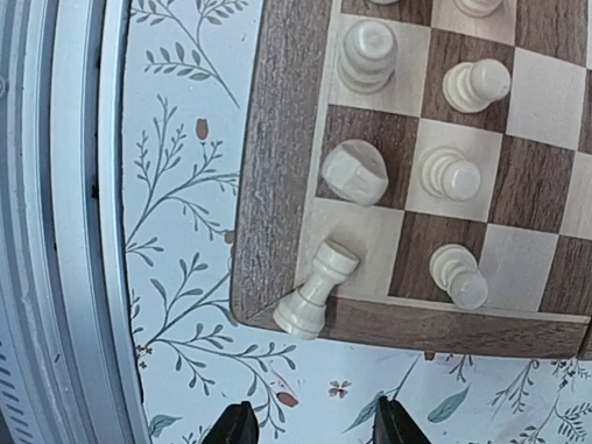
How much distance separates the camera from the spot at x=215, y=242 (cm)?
Maybe 16.3 centimetres.
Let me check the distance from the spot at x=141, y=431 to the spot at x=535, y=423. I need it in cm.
It's about 21.9 centimetres.
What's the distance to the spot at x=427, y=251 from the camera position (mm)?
129 millimetres or so.
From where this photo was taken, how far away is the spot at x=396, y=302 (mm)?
I'd say 134 millimetres.
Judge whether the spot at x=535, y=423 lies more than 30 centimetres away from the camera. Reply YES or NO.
NO.
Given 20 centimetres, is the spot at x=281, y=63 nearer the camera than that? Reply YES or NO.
YES.
